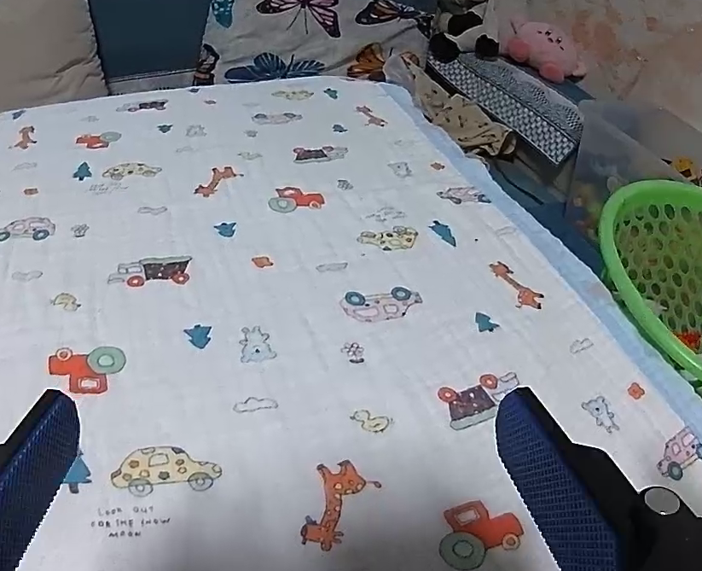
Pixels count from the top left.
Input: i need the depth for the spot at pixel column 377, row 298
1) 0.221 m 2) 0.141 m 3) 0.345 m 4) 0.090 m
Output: 3
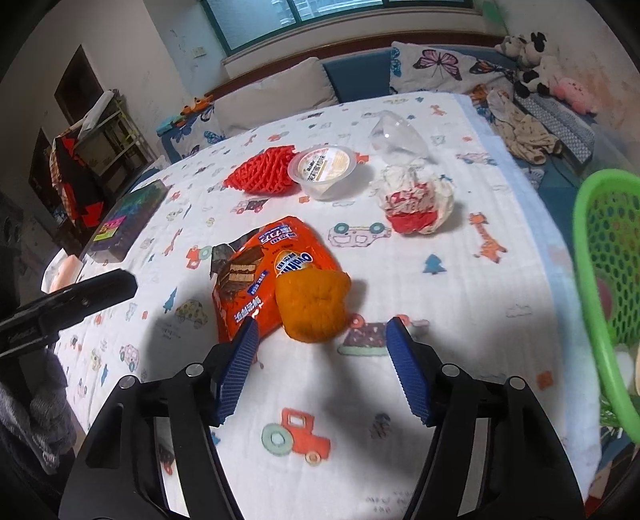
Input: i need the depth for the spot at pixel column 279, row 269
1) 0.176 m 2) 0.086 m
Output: 1
